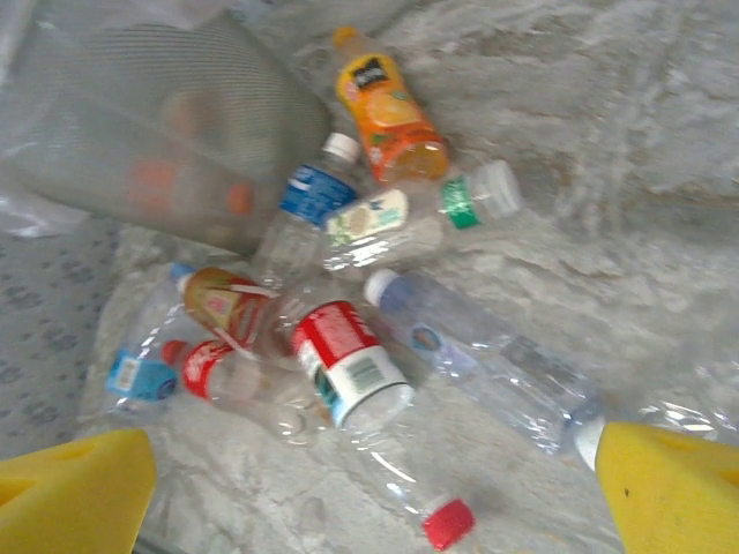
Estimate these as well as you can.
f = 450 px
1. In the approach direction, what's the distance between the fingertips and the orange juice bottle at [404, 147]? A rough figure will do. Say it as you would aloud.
Thirty centimetres.
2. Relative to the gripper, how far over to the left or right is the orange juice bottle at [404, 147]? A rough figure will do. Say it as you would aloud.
Right by three centimetres.
